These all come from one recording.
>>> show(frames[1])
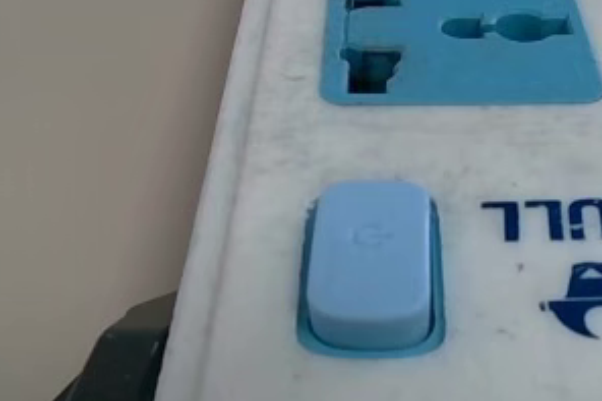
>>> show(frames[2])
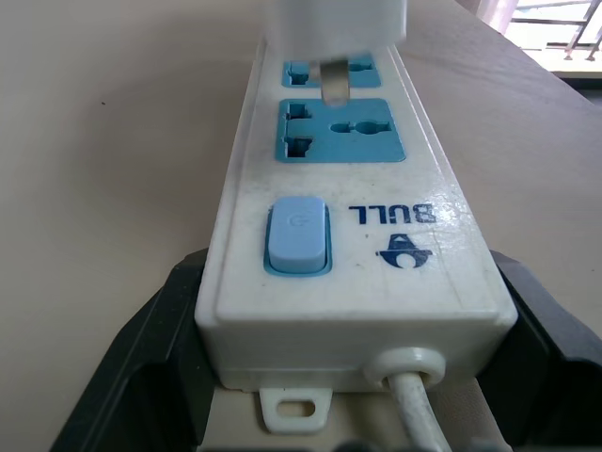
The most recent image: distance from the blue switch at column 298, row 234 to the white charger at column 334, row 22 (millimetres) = 39
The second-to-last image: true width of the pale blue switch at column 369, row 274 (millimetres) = 11
